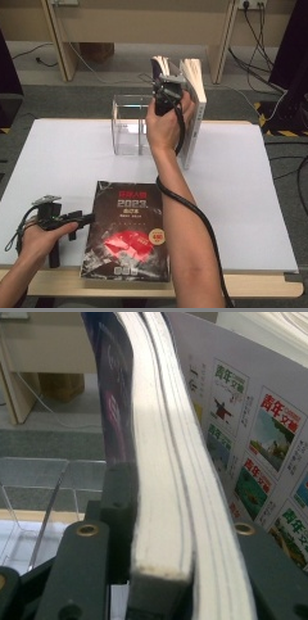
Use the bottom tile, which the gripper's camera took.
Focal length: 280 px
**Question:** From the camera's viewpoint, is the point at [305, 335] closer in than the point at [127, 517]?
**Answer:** No

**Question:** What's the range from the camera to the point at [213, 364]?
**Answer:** Approximately 14.5 cm

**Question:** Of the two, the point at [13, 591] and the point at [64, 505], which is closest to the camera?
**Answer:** The point at [13, 591]

